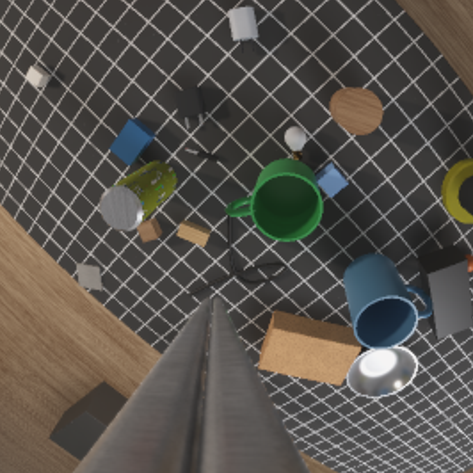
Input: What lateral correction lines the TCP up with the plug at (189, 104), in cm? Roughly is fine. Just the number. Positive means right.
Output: -5
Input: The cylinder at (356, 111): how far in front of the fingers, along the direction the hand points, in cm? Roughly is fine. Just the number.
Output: 27
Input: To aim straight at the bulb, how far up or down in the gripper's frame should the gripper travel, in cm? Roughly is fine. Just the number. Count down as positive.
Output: -4
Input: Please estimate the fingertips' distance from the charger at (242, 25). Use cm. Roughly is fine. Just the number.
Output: 37
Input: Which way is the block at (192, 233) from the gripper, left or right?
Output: left
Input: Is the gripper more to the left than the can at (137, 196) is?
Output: No
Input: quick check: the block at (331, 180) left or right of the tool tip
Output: right
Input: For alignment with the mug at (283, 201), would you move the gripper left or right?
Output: right
